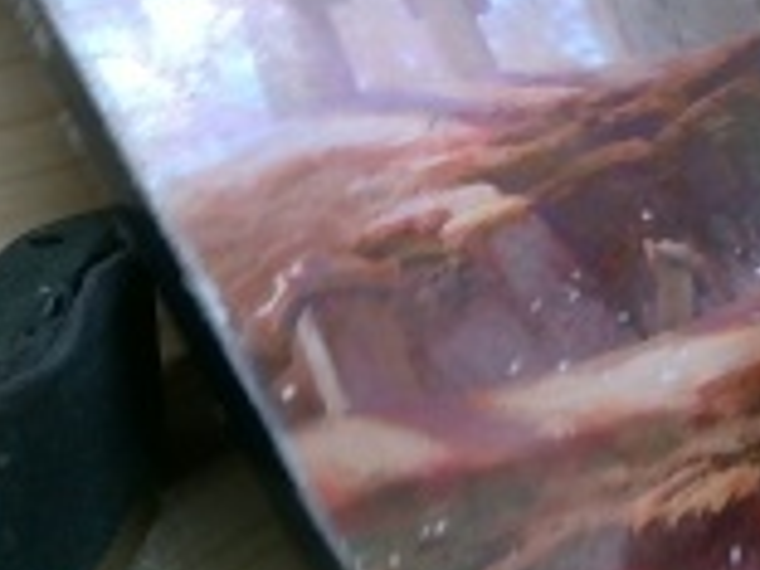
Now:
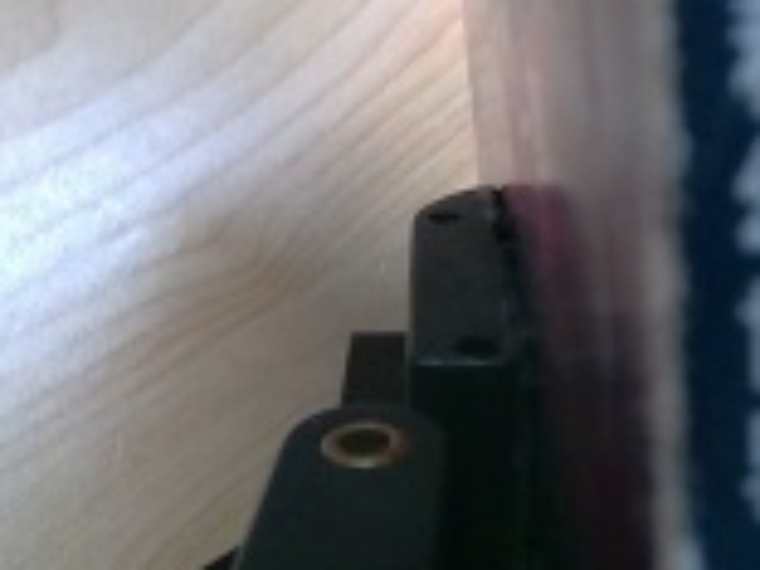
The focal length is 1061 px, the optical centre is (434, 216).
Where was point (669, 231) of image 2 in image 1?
moved
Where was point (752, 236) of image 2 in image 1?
moved
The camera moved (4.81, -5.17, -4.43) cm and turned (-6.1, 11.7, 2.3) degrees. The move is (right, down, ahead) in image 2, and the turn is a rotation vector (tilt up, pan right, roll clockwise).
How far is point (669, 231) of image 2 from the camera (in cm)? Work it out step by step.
In image 1: it moved, so can't triangulate
Estimated depth ≈ 4.0 cm
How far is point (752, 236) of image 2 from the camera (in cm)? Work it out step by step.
In image 1: it moved, so can't triangulate
Estimated depth ≈ 3.9 cm
